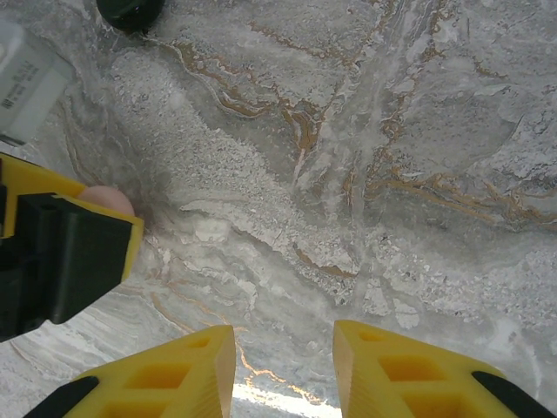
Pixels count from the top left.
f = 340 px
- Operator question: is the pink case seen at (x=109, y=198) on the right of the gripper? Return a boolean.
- False
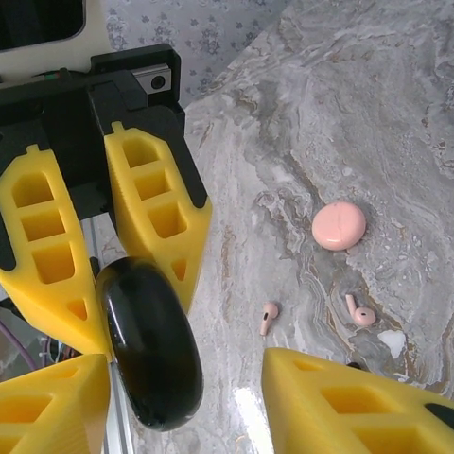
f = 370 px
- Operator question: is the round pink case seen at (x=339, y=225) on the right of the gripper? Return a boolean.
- True
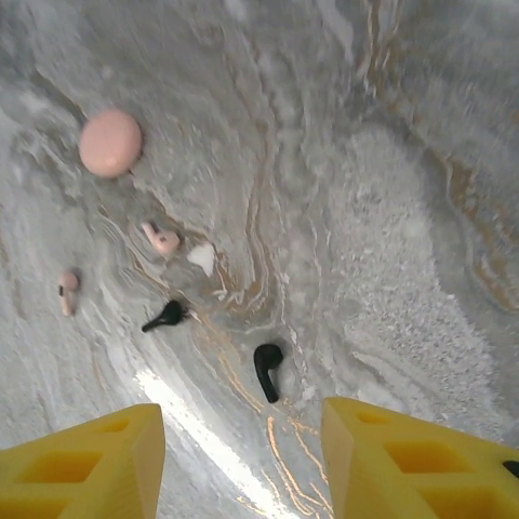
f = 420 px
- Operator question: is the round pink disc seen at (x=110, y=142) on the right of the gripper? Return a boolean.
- False
